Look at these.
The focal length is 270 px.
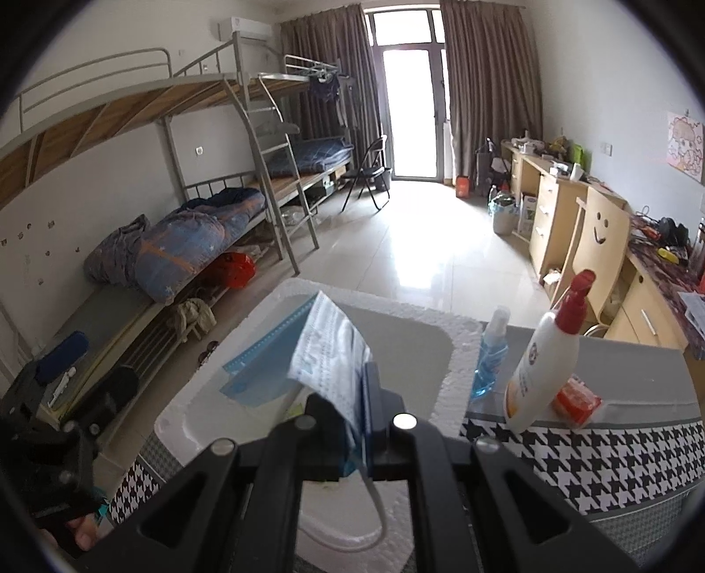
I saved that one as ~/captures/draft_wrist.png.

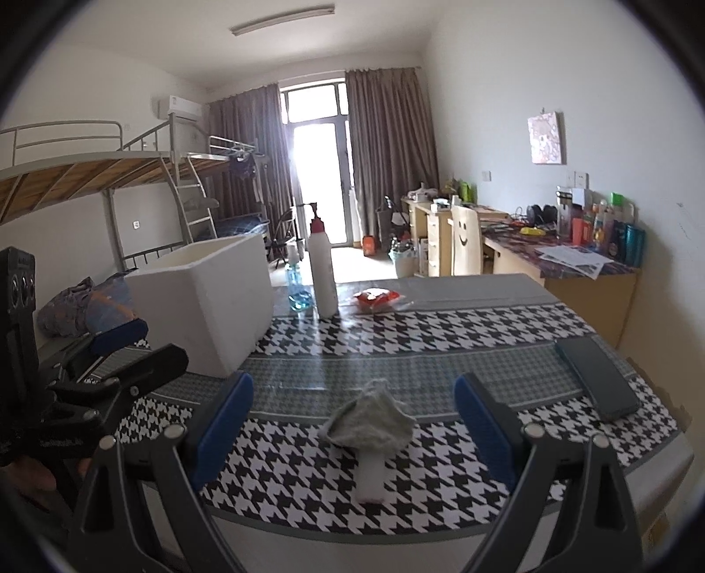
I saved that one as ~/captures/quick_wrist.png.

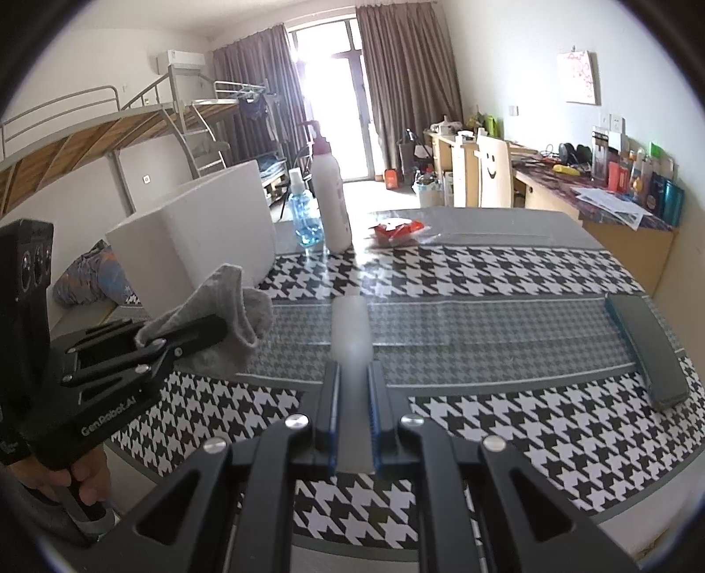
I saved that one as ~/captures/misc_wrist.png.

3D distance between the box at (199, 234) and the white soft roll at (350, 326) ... 8.2in.
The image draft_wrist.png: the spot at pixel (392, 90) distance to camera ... 107.2in.
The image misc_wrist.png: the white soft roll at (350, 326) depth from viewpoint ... 5.5in.
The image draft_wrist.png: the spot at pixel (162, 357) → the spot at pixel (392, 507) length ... 63.7in.
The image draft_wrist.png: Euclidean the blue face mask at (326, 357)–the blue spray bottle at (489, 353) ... 8.6in.
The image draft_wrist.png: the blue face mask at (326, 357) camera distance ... 3.8in.
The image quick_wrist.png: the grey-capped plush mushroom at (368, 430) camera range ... 8.2in.
